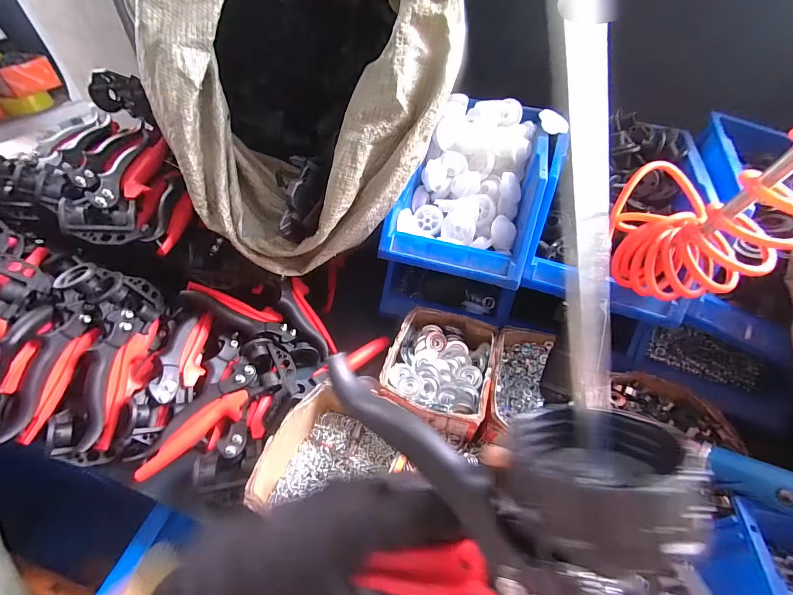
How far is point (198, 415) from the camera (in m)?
0.427
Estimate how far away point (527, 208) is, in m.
0.476
